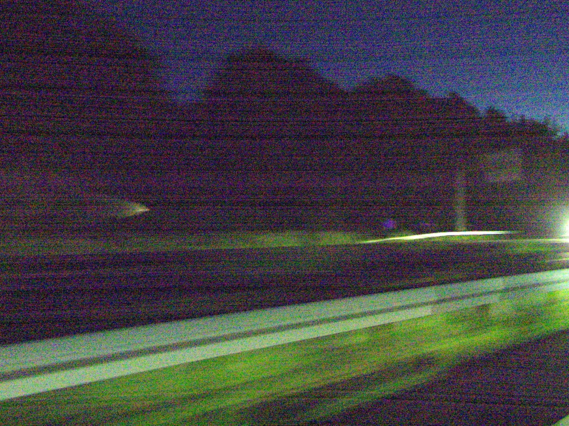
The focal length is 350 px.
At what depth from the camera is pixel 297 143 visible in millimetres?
29278

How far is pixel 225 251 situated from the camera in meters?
18.4

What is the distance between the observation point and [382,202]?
1412 inches

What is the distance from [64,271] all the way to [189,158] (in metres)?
23.2

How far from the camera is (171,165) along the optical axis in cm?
2825

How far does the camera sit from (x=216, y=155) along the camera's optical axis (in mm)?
27710

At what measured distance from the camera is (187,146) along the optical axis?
26.6 meters

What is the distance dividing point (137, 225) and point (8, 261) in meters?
9.44

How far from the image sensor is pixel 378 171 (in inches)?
1348

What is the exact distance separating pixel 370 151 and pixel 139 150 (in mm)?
21329

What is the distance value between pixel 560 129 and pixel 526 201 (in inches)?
787

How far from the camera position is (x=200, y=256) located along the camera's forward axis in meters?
15.5

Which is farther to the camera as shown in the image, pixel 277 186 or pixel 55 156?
pixel 277 186

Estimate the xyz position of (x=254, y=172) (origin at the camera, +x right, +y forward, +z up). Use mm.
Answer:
(-2530, 29166, 3244)

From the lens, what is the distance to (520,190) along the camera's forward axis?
49016mm

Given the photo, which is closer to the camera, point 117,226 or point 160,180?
point 117,226

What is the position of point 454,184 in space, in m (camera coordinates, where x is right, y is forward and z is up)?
(20.79, 42.59, 3.34)

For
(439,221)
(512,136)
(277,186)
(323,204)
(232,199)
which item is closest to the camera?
(232,199)

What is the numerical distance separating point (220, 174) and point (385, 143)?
18562 millimetres

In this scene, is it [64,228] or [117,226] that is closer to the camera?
[64,228]

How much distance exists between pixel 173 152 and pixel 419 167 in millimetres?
25032

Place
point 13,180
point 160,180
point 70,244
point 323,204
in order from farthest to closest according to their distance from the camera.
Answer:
point 323,204, point 160,180, point 13,180, point 70,244

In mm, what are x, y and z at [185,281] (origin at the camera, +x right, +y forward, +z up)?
(-1395, 4958, -936)
